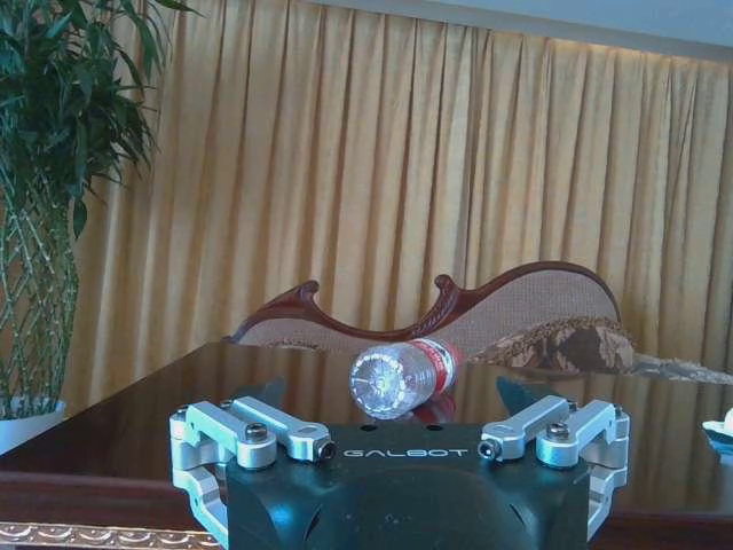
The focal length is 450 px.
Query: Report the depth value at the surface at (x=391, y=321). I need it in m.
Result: 2.422 m
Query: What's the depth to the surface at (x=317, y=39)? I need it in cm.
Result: 237.0 cm
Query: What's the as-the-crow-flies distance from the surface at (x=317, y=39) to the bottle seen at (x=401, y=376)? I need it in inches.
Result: 95.6 in
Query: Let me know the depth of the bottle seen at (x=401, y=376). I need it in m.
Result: 0.378 m
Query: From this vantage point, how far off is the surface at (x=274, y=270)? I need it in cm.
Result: 238.2 cm
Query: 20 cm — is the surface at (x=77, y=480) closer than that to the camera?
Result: no
